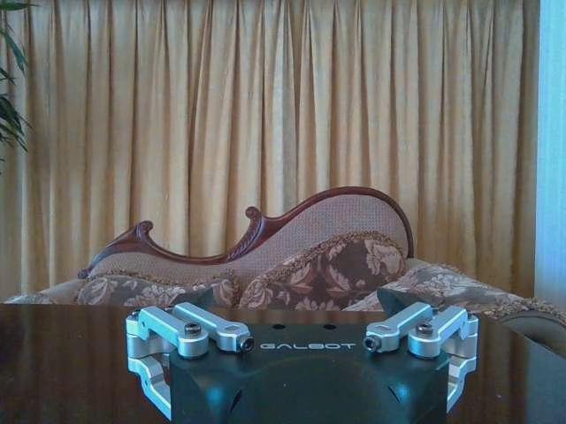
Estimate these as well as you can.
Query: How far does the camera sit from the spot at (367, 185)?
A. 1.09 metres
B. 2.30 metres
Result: B
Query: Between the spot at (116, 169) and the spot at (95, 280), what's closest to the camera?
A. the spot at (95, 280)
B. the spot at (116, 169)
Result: A
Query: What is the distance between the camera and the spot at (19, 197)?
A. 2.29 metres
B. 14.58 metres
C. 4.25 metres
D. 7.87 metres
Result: A
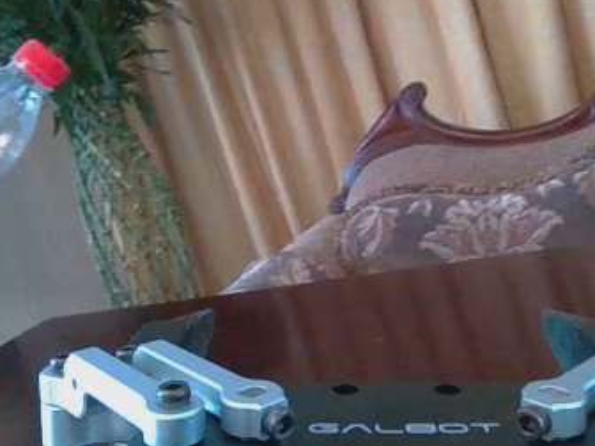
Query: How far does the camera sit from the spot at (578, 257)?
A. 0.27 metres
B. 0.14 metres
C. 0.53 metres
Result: C
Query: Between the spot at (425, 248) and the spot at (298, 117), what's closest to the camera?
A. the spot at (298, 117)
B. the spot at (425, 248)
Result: B
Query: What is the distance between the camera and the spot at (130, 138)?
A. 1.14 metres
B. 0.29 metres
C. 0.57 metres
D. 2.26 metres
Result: D
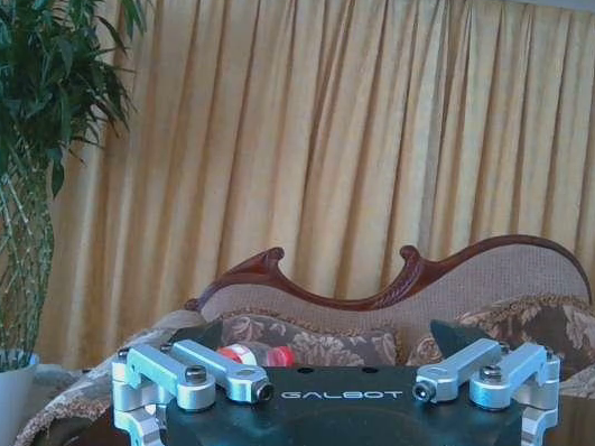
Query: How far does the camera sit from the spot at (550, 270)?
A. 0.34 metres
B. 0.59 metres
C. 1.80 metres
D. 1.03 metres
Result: C
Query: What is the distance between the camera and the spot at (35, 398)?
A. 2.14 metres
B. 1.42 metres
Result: A
